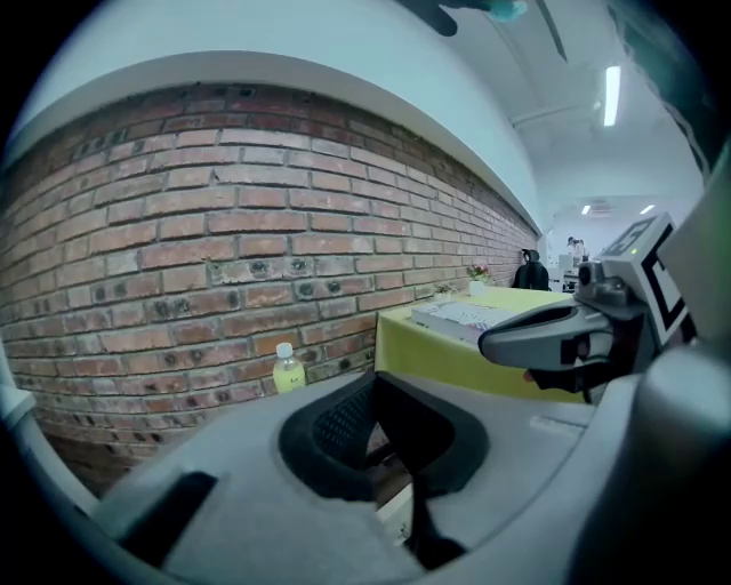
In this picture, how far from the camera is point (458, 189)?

765 mm.

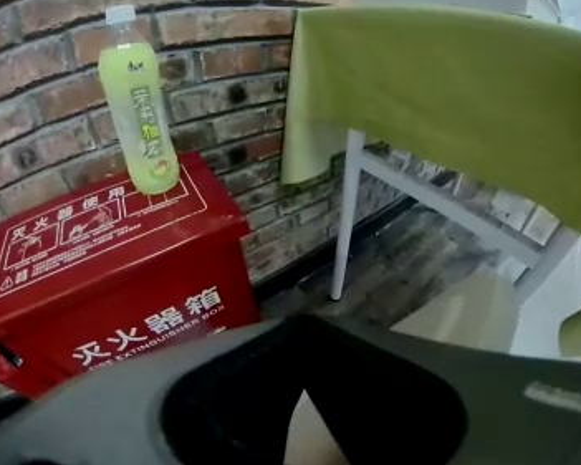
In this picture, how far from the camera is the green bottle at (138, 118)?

226 mm.

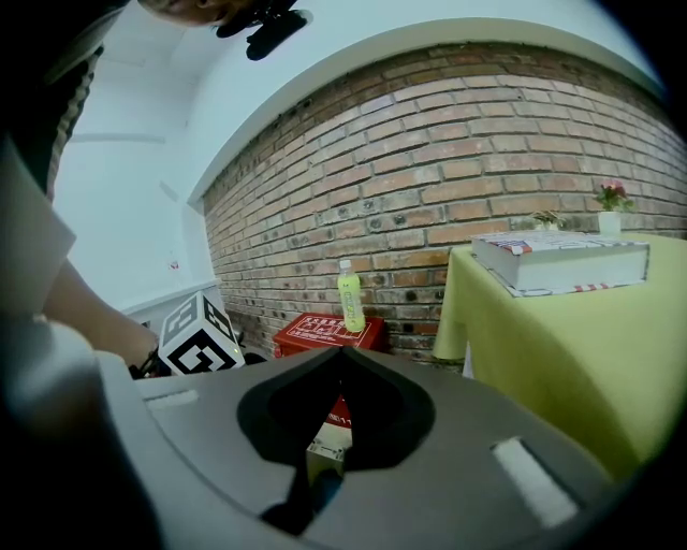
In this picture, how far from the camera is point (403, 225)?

454 mm.

